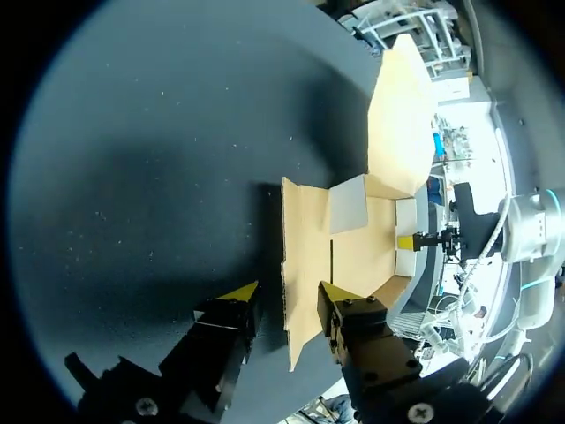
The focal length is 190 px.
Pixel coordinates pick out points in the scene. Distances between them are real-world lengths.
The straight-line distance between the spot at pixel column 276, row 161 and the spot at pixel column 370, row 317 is 0.12 m.
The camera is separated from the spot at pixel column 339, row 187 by 0.16 m.
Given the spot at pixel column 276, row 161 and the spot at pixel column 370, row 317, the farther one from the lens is the spot at pixel column 276, row 161.
